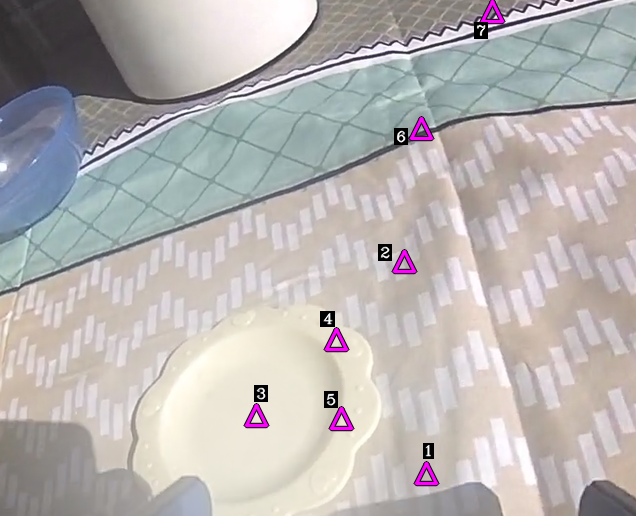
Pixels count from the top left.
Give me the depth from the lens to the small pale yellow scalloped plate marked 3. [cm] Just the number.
23.2
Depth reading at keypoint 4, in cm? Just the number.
23.8
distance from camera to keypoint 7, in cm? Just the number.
35.2
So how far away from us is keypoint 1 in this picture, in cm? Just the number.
19.3
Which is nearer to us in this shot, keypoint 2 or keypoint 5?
keypoint 5
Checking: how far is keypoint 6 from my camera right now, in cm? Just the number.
29.7
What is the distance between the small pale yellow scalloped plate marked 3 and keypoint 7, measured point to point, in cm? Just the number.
26.8
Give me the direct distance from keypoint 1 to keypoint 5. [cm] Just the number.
3.7
